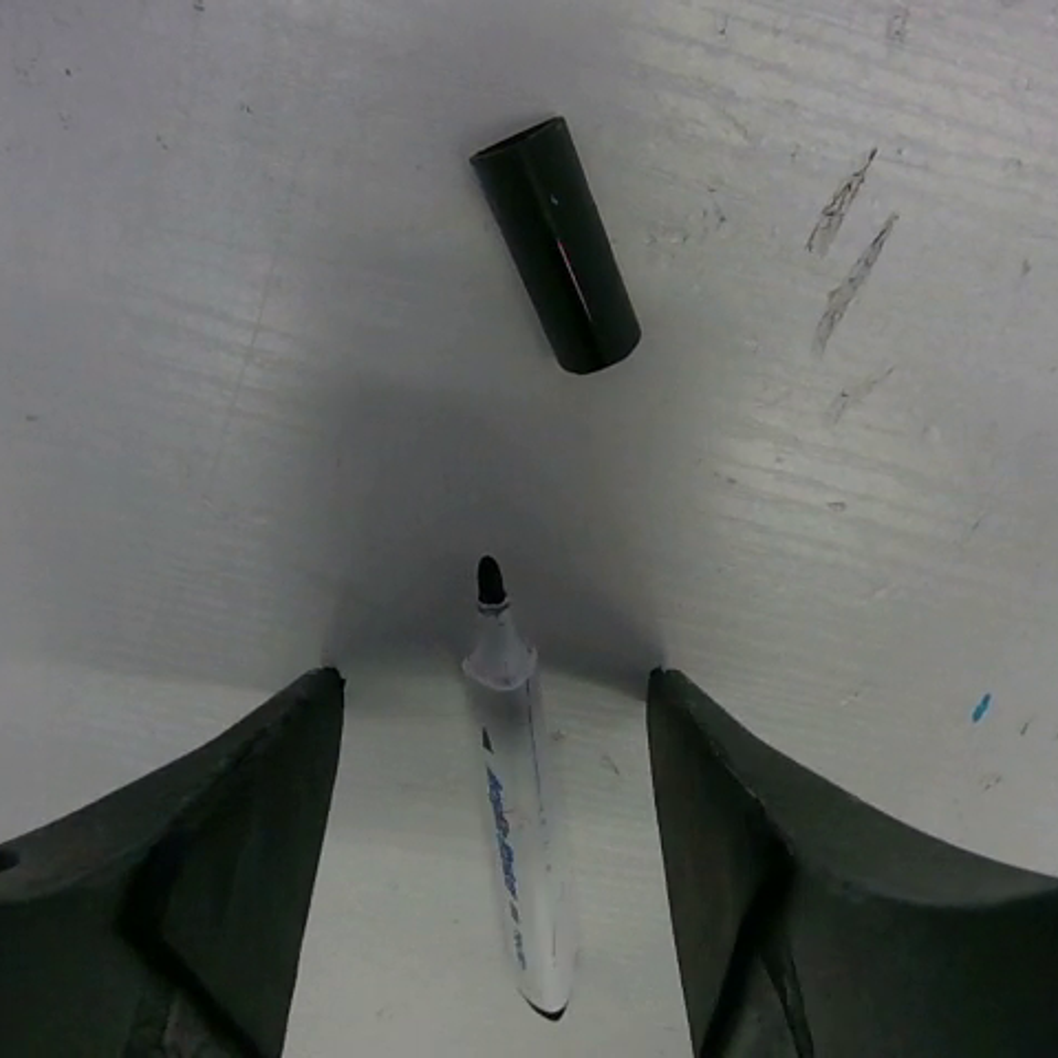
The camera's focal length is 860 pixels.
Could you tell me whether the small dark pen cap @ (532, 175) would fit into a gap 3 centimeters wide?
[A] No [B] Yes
B

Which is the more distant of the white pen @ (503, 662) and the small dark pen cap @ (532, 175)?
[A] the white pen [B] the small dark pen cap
A

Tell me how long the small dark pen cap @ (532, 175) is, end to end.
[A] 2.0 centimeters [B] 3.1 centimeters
B

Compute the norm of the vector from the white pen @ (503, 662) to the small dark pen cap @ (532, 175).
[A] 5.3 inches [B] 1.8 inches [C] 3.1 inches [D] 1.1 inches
C

